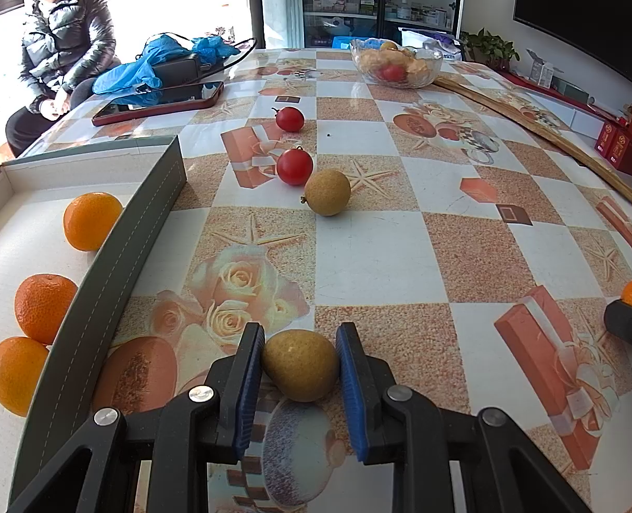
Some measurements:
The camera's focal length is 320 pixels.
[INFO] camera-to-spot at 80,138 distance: 270 mm
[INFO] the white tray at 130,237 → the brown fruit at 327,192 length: 102 mm
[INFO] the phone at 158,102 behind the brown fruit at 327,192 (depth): 142 mm
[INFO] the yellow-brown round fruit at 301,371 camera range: 100 mm
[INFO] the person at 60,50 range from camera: 748 mm
